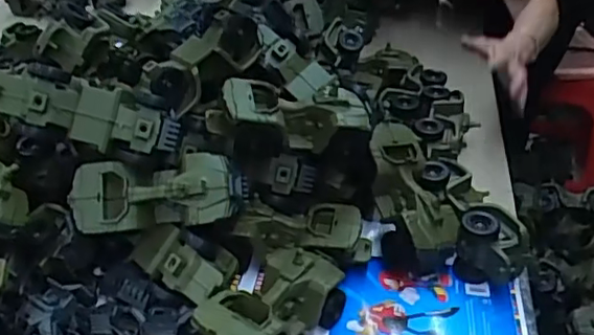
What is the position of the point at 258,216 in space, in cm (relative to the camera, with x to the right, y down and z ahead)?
(-4.5, 5.7, 74.7)

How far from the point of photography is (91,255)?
2.305ft

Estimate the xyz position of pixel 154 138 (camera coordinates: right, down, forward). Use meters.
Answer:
(-0.156, -0.032, 0.690)

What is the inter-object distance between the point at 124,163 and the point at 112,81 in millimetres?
151

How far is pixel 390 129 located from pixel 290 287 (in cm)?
25.2

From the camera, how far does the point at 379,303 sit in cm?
73.0

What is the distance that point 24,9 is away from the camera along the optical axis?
1.410 m

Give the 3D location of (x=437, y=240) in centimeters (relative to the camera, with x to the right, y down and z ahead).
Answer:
(16.1, 8.3, 72.8)

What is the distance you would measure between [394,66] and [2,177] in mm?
678

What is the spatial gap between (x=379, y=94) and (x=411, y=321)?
0.416 meters

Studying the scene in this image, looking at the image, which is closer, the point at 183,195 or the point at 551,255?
the point at 183,195

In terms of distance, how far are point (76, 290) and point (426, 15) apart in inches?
39.80

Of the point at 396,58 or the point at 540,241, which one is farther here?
the point at 540,241

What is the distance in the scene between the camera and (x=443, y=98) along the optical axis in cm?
97.1

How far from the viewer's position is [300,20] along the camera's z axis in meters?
1.186

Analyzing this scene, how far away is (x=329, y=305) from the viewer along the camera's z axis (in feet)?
2.232

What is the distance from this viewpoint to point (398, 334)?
2.277 feet

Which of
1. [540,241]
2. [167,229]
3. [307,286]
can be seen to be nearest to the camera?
[307,286]

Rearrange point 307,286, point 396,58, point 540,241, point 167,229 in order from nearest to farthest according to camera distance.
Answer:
1. point 307,286
2. point 167,229
3. point 396,58
4. point 540,241

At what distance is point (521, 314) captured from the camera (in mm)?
721

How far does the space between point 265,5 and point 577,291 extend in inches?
30.26

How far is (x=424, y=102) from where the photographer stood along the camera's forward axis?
3.176 ft
